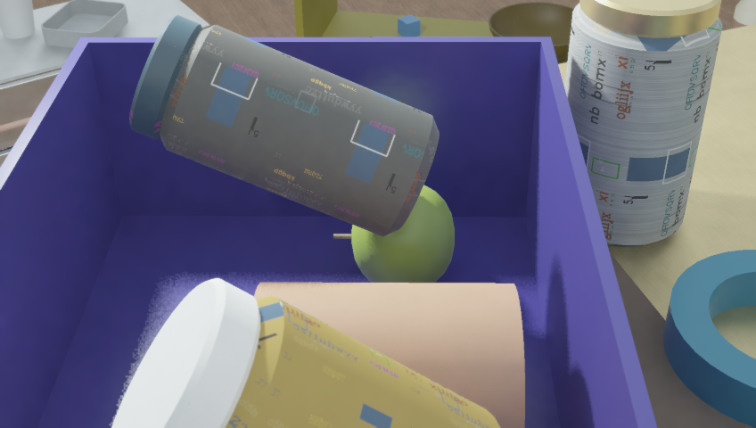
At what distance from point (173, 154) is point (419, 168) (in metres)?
0.190

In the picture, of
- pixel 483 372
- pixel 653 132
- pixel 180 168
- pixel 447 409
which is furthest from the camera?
pixel 180 168

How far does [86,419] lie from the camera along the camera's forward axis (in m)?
0.477

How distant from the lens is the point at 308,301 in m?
0.410

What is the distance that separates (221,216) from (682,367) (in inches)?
11.22

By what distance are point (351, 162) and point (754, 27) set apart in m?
0.516

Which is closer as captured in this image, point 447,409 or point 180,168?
point 447,409

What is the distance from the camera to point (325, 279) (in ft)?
1.843

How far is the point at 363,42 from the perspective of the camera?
1.785ft

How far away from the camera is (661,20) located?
0.502 m

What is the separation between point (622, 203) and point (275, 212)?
8.17 inches

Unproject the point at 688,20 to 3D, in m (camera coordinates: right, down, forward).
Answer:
(0.157, -0.098, 0.504)

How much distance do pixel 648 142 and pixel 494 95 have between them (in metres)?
0.088

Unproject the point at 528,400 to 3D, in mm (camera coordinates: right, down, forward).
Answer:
(73, 91, 484)

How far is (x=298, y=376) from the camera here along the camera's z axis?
279 mm

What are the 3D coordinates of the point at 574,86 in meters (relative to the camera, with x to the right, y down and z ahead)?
(0.109, -0.071, 0.550)

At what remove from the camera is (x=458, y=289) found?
0.419m

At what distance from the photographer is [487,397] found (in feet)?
1.273

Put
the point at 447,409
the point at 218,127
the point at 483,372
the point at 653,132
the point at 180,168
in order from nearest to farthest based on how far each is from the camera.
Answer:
the point at 447,409
the point at 483,372
the point at 218,127
the point at 653,132
the point at 180,168

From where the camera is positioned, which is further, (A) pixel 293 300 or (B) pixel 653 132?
(B) pixel 653 132

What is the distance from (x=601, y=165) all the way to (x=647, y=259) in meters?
0.066

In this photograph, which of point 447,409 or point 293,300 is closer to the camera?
point 447,409

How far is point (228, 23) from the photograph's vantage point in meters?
3.017
